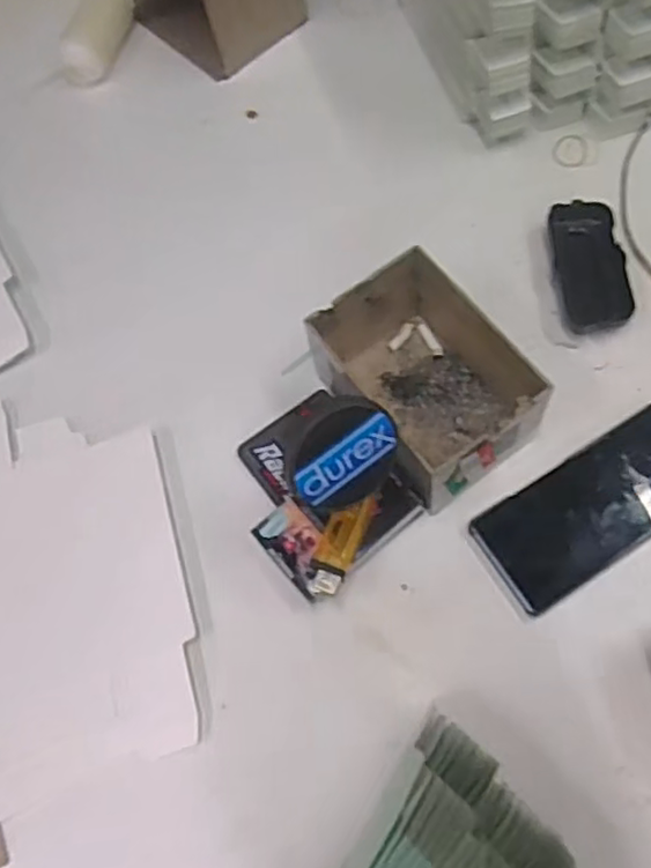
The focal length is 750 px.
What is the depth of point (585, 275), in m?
0.561
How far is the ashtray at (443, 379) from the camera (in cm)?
51.0
